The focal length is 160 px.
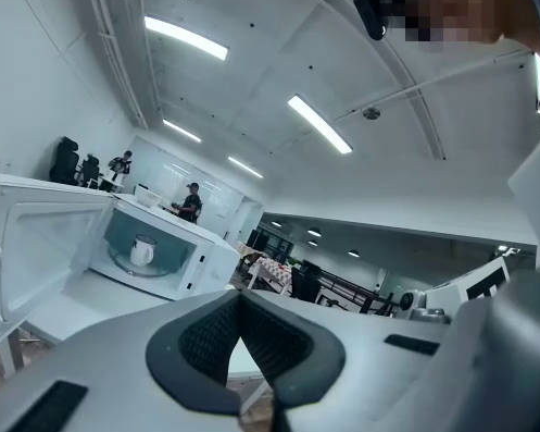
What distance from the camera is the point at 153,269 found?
18.95 inches

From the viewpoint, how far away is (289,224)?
5742 mm

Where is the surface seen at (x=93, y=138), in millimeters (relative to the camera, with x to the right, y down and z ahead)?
(-4095, -1871, 2322)

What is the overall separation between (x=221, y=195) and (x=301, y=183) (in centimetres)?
261.9

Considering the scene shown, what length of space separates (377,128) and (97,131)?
5.981 m

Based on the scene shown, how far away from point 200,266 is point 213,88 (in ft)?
13.617

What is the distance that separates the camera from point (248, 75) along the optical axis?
2498mm

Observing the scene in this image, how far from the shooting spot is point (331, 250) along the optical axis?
5605mm

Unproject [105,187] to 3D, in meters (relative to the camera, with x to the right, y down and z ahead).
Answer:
(-3.559, -0.617, 2.503)

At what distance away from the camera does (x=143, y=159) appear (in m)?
4.190

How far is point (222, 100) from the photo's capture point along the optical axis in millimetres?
3395

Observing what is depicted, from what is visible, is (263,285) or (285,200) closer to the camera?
(263,285)

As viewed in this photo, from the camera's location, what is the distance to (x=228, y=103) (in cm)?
343.8

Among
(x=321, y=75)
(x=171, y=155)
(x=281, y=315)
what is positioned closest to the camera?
(x=281, y=315)

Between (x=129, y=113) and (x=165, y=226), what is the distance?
5717mm

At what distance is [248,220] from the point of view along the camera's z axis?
561.0cm

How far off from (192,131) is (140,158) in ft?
6.483

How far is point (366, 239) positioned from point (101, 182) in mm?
7402

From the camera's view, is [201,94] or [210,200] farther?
[210,200]

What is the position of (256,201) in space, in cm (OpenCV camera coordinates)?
(-44.9, -49.6, 573.4)

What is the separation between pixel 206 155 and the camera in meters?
5.120

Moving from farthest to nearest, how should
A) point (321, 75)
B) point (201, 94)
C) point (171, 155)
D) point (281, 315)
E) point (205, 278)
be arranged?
point (171, 155) → point (201, 94) → point (321, 75) → point (205, 278) → point (281, 315)

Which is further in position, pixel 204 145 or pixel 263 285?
pixel 204 145
